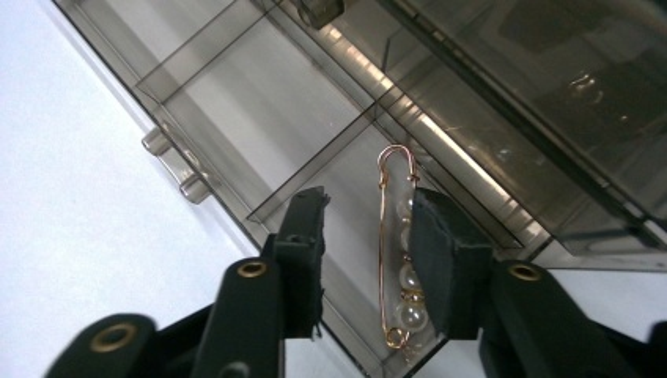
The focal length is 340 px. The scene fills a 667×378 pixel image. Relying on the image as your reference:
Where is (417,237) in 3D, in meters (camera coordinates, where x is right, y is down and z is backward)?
(0.024, 0.013, -0.095)

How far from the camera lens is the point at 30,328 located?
0.451 feet

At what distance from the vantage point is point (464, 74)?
0.259ft

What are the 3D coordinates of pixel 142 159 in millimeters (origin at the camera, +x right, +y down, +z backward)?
(-83, -13, -149)

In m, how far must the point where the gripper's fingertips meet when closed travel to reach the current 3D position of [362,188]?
0.030

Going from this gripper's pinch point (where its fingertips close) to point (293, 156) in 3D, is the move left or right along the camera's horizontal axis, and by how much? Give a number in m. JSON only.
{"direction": "left", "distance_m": 0.026}

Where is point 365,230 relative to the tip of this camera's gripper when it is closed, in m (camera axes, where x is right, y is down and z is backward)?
(0.004, 0.010, -0.026)

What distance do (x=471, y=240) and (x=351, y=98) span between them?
9.4 centimetres

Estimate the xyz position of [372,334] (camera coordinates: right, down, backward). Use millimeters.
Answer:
(15, 56, -130)

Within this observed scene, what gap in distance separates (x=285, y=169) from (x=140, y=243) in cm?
6.8

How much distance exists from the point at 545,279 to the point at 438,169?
79mm

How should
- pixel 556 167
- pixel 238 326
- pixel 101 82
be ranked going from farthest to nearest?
1. pixel 101 82
2. pixel 556 167
3. pixel 238 326

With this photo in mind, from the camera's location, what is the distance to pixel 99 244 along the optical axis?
14.3 centimetres

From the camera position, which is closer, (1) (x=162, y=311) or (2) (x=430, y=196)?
(2) (x=430, y=196)

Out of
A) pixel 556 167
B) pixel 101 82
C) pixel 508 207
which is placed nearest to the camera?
pixel 556 167

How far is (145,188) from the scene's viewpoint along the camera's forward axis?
0.146m

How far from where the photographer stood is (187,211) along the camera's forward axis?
0.143m

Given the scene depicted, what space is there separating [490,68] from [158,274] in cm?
13.8

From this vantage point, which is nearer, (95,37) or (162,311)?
(162,311)

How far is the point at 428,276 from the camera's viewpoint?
3.35 inches

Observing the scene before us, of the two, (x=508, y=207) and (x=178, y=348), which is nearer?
(x=178, y=348)

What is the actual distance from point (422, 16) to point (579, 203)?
0.057 m

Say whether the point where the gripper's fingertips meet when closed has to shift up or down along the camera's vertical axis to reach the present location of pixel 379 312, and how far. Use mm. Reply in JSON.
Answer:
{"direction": "down", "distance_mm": 41}

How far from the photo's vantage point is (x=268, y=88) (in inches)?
5.98

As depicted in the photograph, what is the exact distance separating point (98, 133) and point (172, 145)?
0.050 metres

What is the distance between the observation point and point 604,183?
7.0 centimetres

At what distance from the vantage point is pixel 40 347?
0.446 ft
